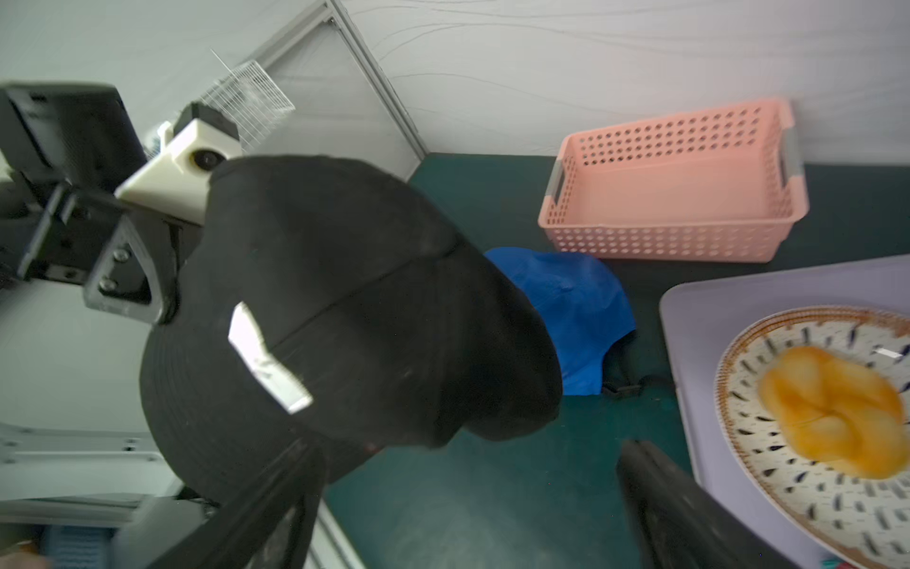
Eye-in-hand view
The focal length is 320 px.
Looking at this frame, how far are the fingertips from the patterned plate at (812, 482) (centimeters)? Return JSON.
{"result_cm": 37.4}

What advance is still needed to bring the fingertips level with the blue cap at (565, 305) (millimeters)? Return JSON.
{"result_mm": 271}

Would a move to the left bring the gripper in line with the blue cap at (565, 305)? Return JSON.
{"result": false}

